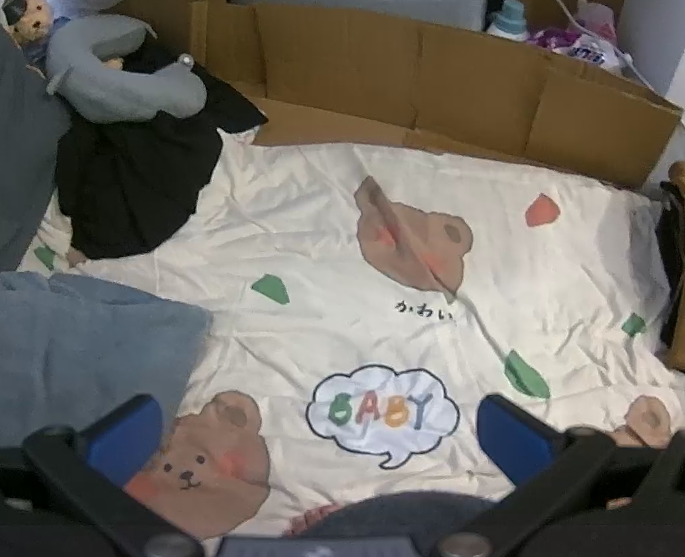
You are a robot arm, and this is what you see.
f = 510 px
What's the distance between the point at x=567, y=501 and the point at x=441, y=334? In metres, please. About 0.57 metres.
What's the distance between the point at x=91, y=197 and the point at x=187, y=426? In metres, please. About 0.39 metres.
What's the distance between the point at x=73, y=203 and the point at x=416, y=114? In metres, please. About 0.60 metres.
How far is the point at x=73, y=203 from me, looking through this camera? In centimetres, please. About 71 centimetres.
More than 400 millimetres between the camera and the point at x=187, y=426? Yes.
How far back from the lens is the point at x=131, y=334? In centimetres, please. About 59 centimetres.
